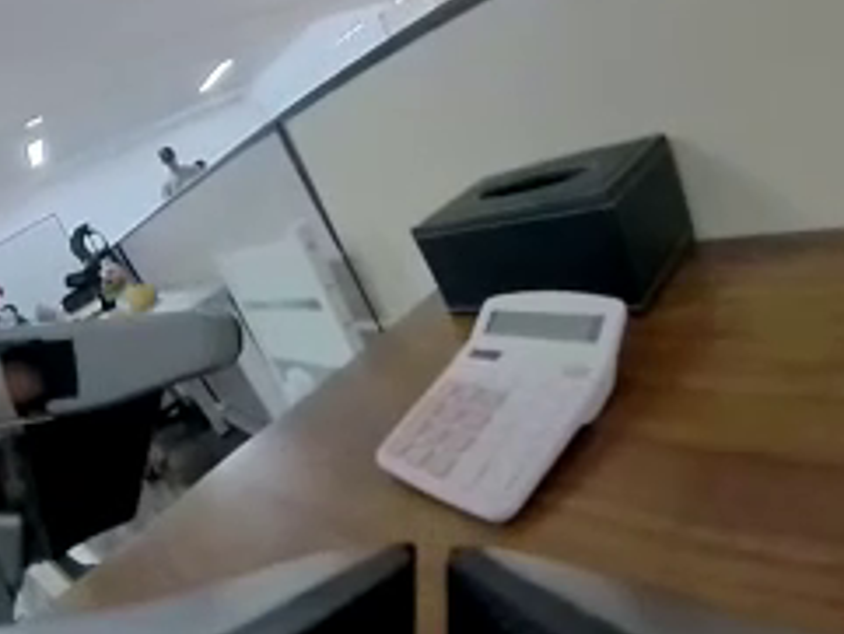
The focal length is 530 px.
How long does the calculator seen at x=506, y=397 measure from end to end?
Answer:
15.3 cm
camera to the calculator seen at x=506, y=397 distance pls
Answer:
30.5 cm
